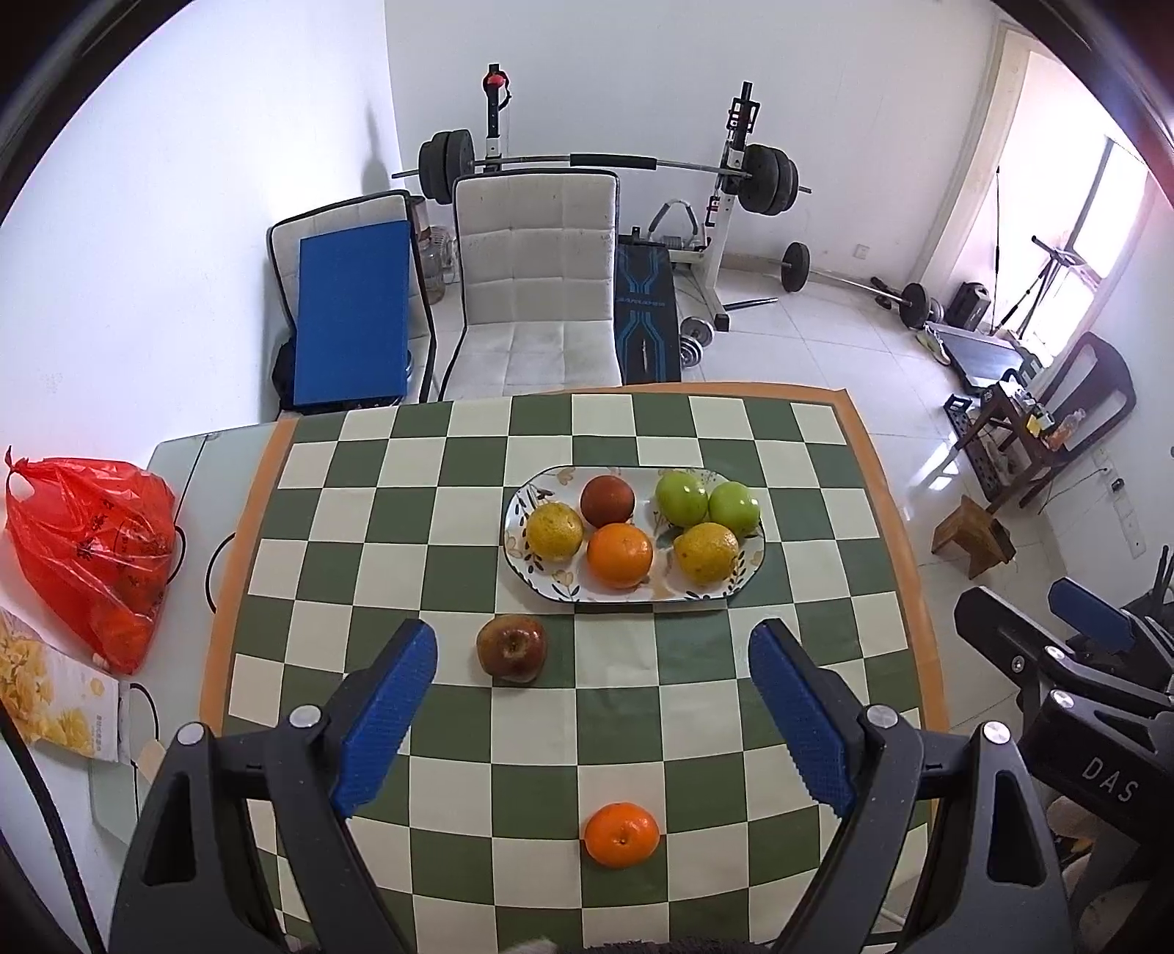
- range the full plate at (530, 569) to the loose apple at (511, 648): 97 millimetres.
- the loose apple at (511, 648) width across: 63 millimetres.
